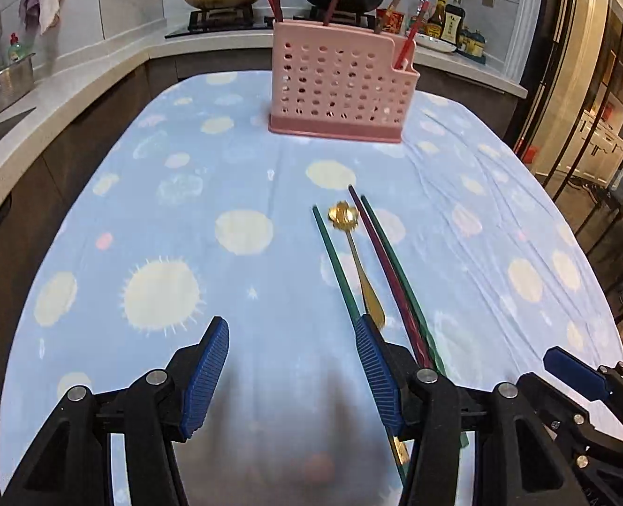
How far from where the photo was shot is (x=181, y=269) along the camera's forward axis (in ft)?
0.678

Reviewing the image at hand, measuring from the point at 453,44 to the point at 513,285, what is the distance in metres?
1.170

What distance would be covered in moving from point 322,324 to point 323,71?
0.897 feet

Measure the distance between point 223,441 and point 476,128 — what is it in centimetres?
62.9

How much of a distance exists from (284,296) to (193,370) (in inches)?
5.00

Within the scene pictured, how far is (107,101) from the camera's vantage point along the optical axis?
45.0cm

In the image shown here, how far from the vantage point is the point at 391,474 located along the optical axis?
133 millimetres

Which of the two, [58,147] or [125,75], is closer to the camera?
[58,147]

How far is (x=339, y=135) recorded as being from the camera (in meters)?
0.354

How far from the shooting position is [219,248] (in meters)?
0.223

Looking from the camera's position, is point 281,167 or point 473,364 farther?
point 281,167

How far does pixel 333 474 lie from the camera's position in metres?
0.132

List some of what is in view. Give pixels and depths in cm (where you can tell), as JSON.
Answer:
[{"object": "light blue tablecloth", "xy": [206, 185], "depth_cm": 27.0}, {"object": "stove", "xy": [220, 18], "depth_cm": 73.3}, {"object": "gold spoon", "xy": [356, 255], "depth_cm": 23.7}, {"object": "pink utensil holder", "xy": [339, 81], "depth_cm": 29.7}, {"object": "steel bowl", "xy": [2, 86]}, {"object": "green chopstick", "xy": [335, 264], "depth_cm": 22.6}]

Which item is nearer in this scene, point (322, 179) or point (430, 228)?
point (430, 228)

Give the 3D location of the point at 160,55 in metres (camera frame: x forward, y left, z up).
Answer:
(0.589, 0.415, 0.560)

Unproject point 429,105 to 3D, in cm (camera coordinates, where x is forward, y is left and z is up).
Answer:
(50.1, -24.6, 29.8)

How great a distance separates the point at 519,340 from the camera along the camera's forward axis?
19.8 cm

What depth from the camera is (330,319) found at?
0.198 metres
